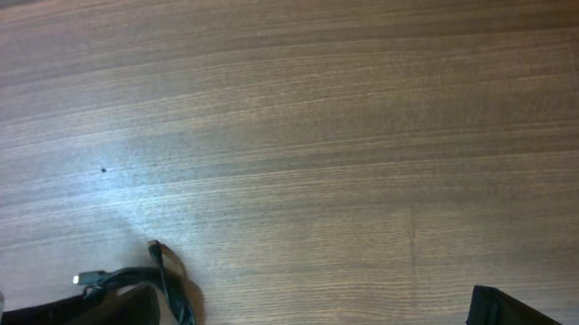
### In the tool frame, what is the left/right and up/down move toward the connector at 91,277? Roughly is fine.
9 inches to the left / 6 inches down

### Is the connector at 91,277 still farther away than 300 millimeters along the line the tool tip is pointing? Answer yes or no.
no

